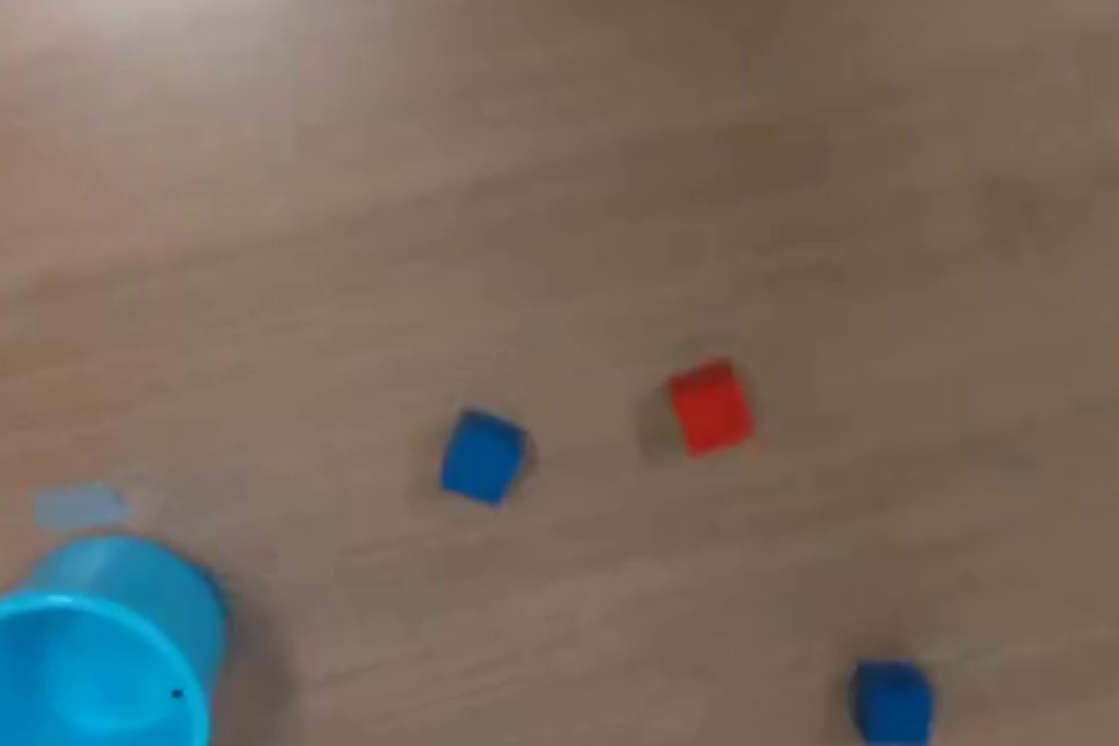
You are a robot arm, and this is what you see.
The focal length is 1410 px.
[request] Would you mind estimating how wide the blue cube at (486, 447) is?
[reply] Roughly 1.1 in.
